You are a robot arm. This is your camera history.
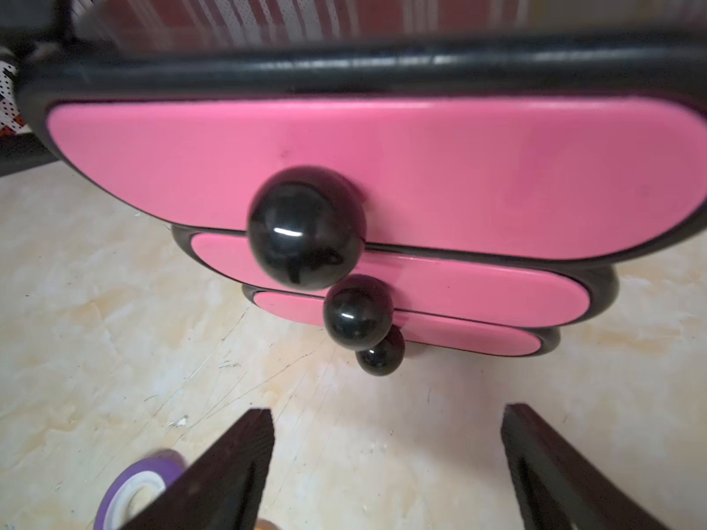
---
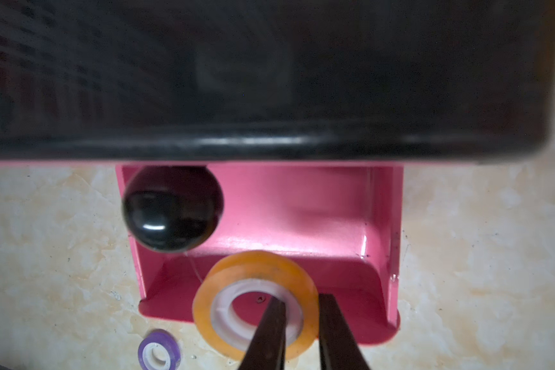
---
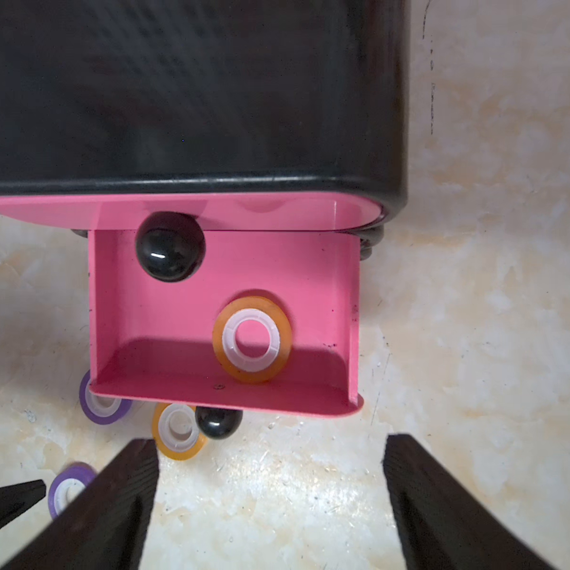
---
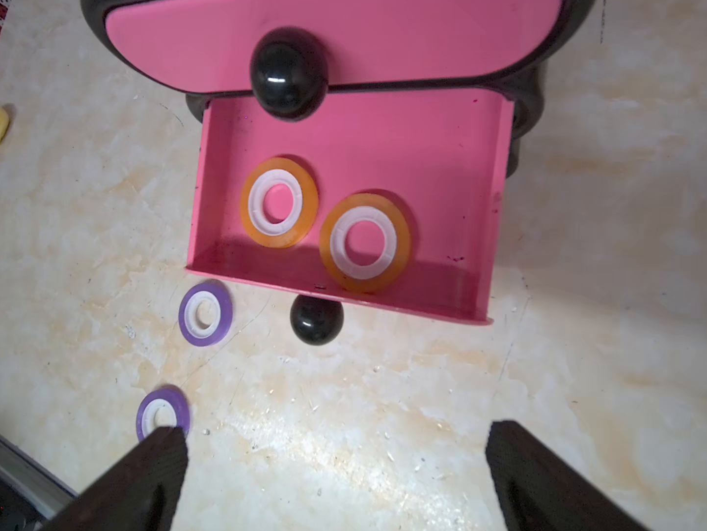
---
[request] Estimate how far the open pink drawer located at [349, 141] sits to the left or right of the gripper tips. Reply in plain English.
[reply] The lateral shift required before the jaws line up with the open pink drawer located at [349, 141] is 0.9 cm to the right.
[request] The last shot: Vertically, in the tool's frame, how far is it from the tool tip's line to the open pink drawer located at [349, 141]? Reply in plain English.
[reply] In the eye-in-hand camera, the up/down gap between the gripper's aim and the open pink drawer located at [349, 141] is 5.9 cm up.
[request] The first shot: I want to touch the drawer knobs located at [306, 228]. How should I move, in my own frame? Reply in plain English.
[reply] My fingers reach the drawer knobs located at [306, 228] once I move 1.9 cm to the left, 6.2 cm up and 0.4 cm forward.
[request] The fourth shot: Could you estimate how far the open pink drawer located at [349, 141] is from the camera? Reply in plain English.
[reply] From the lens, the open pink drawer located at [349, 141] is about 20.6 cm away.
